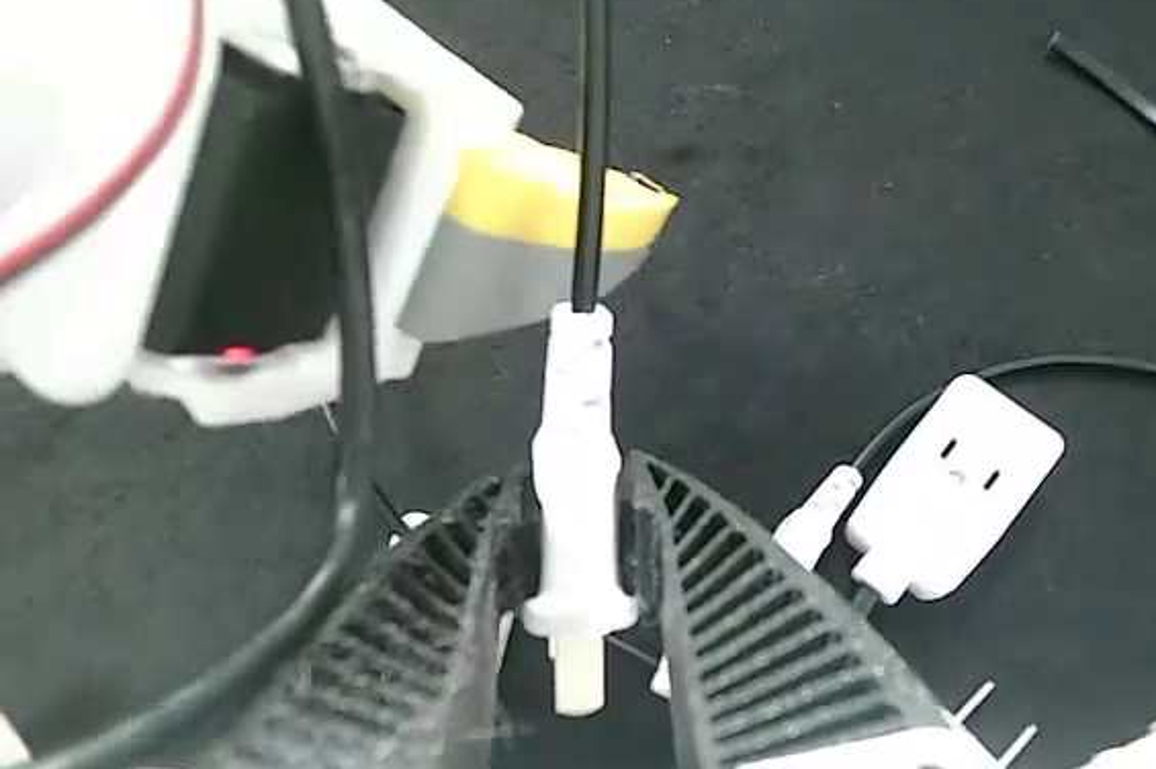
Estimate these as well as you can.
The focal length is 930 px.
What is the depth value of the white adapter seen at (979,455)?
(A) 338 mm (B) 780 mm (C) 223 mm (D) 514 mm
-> C
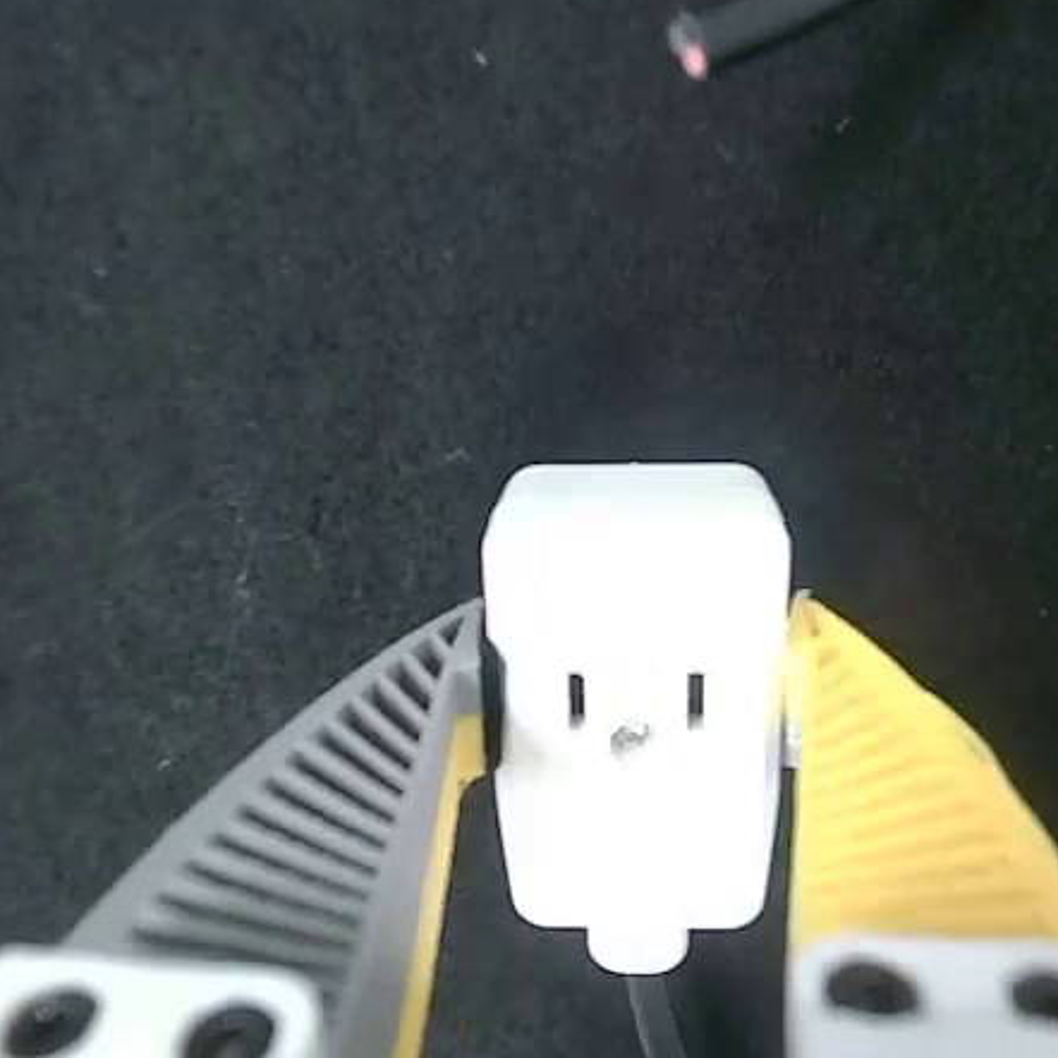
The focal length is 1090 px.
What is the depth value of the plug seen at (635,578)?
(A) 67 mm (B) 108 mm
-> B
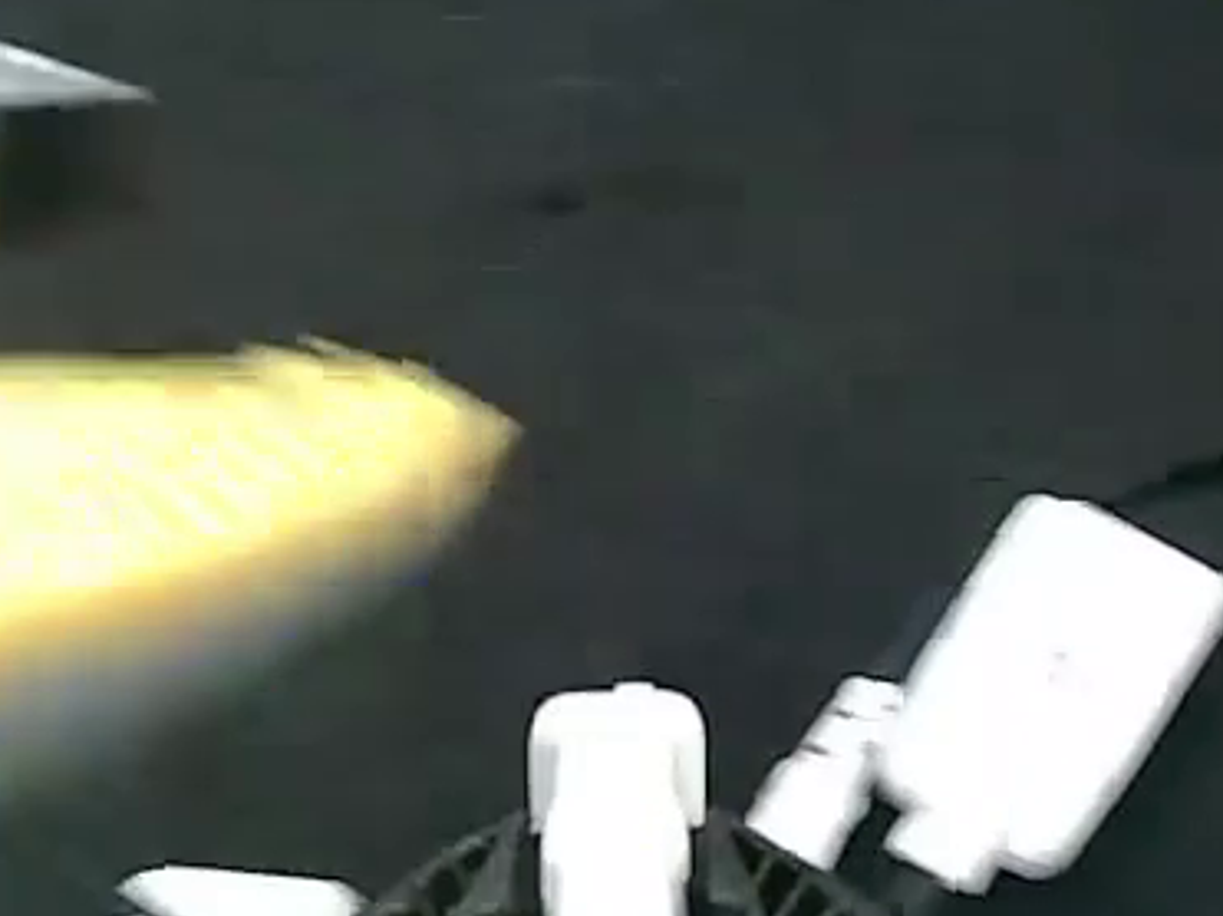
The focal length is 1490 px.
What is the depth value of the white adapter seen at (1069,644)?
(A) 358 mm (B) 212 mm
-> B
